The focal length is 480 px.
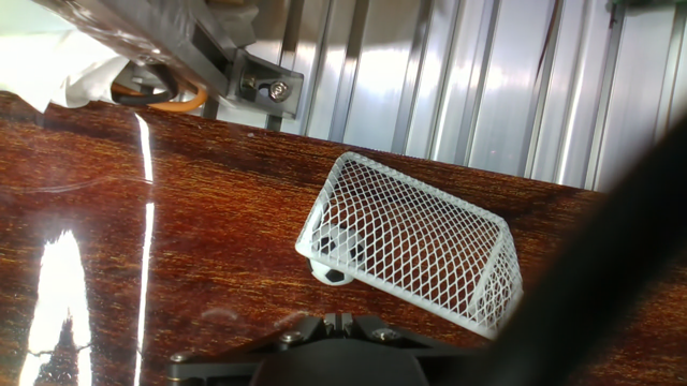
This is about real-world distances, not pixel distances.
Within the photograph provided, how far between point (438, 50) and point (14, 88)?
25.1 centimetres

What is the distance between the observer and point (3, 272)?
0.963 feet

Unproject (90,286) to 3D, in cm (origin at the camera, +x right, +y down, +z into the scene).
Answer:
(-15.5, 5.9, 29.4)

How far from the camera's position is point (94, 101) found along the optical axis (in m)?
0.295

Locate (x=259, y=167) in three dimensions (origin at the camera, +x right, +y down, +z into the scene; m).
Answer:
(-0.054, -0.013, 0.298)

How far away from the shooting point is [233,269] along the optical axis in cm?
29.6

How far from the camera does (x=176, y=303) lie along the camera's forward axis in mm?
295

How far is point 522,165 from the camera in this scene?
30.4cm

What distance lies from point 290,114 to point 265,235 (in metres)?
0.076

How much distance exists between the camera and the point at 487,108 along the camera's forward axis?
0.999ft

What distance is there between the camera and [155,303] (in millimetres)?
294

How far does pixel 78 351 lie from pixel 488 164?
275mm

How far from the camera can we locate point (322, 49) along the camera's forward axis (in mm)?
303

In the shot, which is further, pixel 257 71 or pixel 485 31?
pixel 485 31

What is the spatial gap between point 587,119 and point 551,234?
76 mm

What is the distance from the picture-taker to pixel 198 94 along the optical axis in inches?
10.82

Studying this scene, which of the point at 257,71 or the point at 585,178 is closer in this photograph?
the point at 257,71

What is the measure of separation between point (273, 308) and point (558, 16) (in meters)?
0.255

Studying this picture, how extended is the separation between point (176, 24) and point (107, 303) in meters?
0.194

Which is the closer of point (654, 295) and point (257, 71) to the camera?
point (257, 71)

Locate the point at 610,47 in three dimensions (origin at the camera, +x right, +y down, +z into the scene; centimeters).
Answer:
(16.6, -8.9, 30.7)
